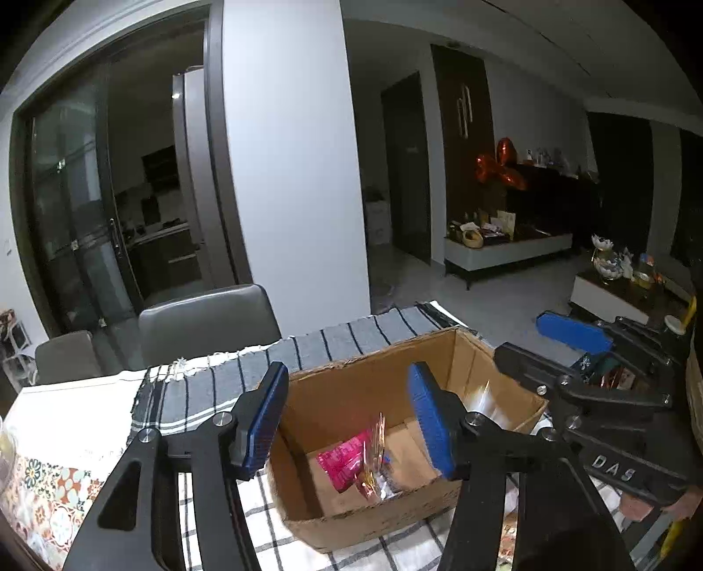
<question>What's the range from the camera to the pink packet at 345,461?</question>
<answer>0.279 metres</answer>
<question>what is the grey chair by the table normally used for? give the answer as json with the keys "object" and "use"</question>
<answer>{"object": "chair", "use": "sitting on"}</answer>
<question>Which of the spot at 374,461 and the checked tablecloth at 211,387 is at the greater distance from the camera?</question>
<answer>the checked tablecloth</answer>
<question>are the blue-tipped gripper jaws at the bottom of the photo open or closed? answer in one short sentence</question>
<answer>the gripper is open.</answer>
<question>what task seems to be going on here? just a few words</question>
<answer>putting snacks in or taking them out of a box</answer>
